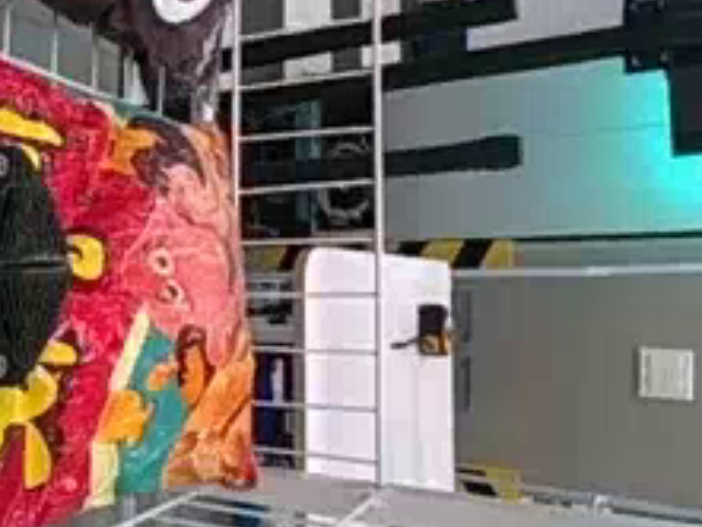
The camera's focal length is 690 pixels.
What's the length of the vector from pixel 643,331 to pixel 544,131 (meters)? 0.56 metres
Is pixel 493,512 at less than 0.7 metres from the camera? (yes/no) Yes
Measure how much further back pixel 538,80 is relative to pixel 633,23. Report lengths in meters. 0.77 metres
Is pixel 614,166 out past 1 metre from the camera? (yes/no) Yes
